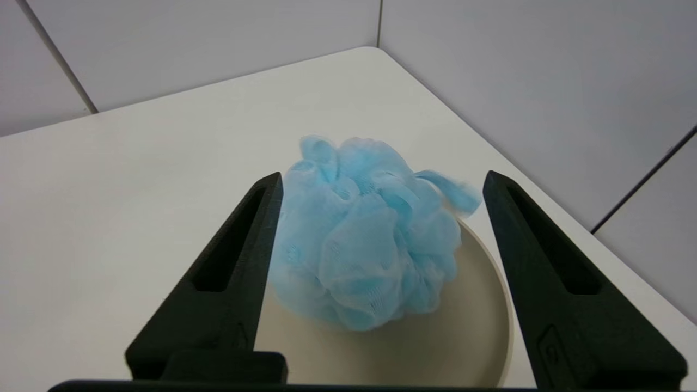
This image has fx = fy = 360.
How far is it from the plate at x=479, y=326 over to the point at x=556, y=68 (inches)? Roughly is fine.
approx. 10 in
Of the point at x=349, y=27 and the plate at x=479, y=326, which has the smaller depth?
the plate at x=479, y=326
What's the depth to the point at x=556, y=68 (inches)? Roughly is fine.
approx. 13 in
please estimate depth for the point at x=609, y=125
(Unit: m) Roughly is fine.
approx. 0.30 m
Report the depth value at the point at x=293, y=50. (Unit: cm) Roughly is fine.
approx. 53 cm
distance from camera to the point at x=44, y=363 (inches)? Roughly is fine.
approx. 10 in
